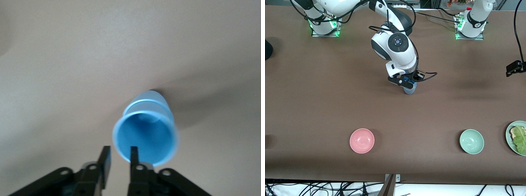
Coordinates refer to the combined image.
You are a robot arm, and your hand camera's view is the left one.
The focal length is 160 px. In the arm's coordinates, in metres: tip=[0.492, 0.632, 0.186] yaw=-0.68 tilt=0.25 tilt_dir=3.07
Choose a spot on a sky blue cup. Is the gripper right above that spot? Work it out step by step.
Sky blue cup: at (146, 136)
Spot straight below the gripper: (143, 103)
Gap right in the picture ≈ 0.016 m
Gap up in the picture ≈ -0.034 m
Picture right, in the arm's axes = (cos(yaw), sin(yaw)) = (cos(-0.68), sin(-0.68)) = (0.778, -0.629)
Picture up, in the arm's axes = (-sin(yaw), cos(yaw)) = (0.629, 0.778)
Move = gap right × picture right + gap up × picture up = 0.016 × (0.778, -0.629) + (-0.034) × (0.629, 0.778) = (-0.009, -0.037) m
New position = tip + move = (0.492, 0.632) + (-0.009, -0.037) = (0.483, 0.595) m
Distance to move = √((-0.009)² + (-0.037)²) = 0.038 m
Lined up (within 0.02 m)? 0.038 ≥ 0.02, so no
